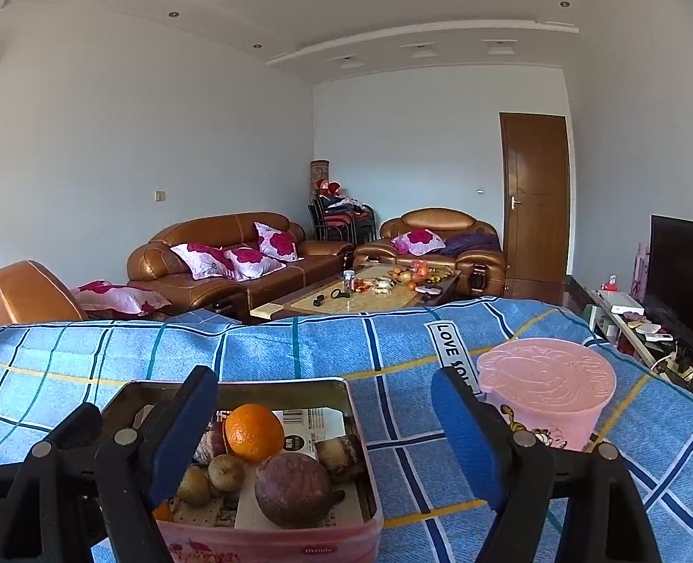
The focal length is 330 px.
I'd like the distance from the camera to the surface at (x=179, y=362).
Around 29 centimeters
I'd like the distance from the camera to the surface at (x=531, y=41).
Around 240 centimeters
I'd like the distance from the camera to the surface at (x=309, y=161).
Around 433 centimeters
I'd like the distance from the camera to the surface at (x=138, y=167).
Around 214 centimeters
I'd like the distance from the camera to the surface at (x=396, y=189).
Around 409 centimeters
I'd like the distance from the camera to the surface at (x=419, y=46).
Around 299 centimeters
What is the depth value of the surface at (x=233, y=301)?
Around 201 centimeters
